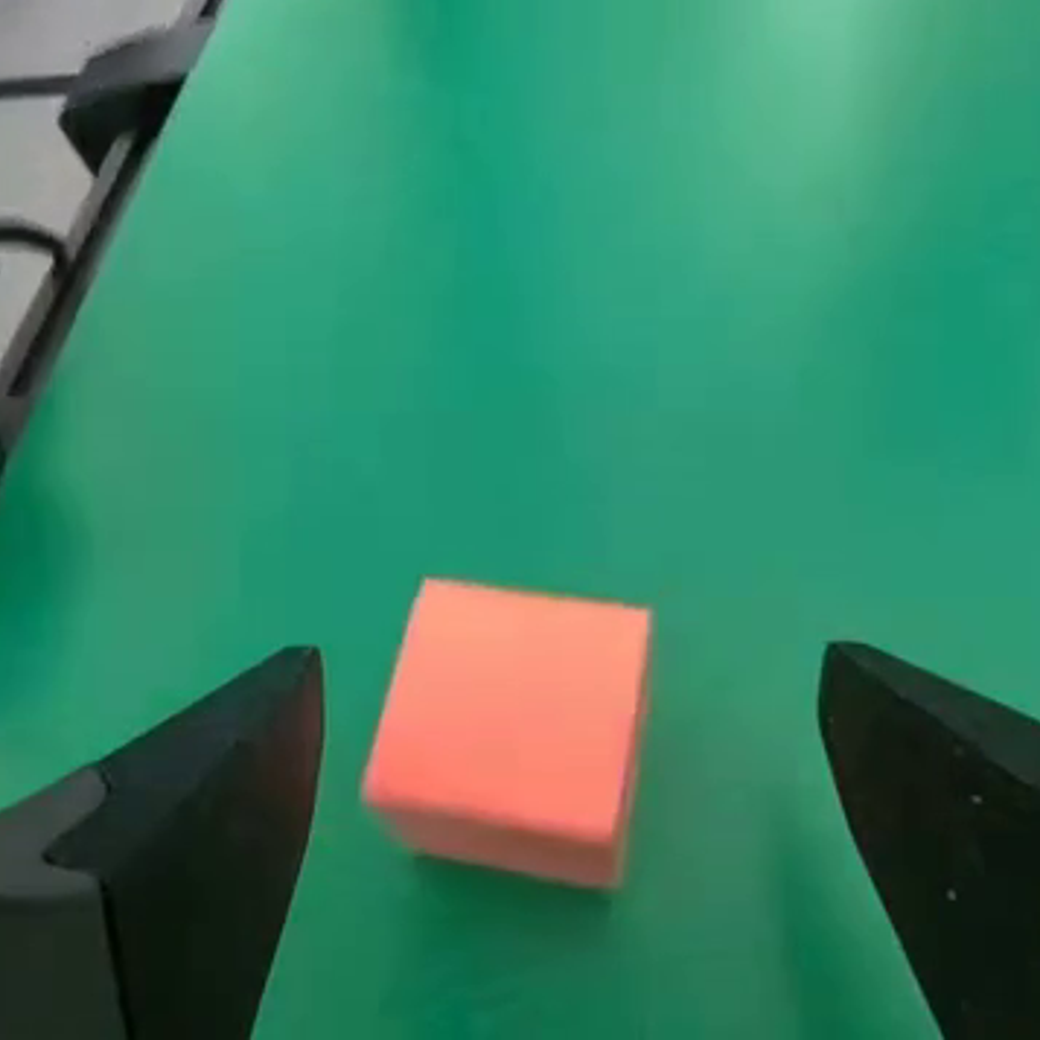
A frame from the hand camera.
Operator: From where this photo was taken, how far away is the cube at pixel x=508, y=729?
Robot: 12.6 centimeters
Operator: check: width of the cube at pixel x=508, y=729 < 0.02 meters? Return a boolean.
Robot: False
